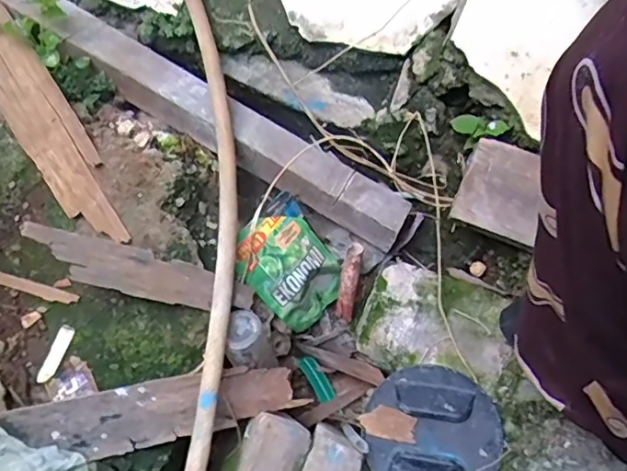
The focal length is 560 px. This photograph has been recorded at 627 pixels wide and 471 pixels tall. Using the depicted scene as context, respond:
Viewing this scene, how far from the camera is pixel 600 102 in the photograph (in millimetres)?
225

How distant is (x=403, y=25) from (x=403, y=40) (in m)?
0.017

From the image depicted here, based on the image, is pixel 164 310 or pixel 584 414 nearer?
pixel 584 414

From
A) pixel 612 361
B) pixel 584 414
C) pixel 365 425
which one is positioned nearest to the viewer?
pixel 612 361

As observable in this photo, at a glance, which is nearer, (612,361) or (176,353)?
(612,361)

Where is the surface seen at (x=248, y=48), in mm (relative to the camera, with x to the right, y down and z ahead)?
(-77, -221, 663)

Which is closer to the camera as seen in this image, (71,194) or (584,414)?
(584,414)

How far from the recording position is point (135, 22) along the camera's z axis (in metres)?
0.673

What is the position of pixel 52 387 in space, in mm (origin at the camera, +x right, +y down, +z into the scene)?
(-260, 152, 560)

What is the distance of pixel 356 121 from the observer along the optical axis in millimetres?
651

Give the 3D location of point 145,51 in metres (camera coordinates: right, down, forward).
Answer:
(-0.200, -0.220, 0.670)

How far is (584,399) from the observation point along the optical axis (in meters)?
0.451

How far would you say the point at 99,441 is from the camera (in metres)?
0.550

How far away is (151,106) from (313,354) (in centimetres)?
35.7

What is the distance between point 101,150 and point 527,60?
1.488 ft

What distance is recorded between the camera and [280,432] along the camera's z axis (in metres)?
0.565

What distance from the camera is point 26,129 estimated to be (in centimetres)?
58.8

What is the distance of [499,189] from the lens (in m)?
0.559

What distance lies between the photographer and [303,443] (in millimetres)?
572

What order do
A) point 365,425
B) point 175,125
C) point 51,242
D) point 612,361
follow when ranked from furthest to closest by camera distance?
point 175,125 > point 365,425 > point 51,242 > point 612,361

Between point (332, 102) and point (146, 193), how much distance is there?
0.239 metres

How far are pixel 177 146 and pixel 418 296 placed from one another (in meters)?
0.319

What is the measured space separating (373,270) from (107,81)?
14.98 inches
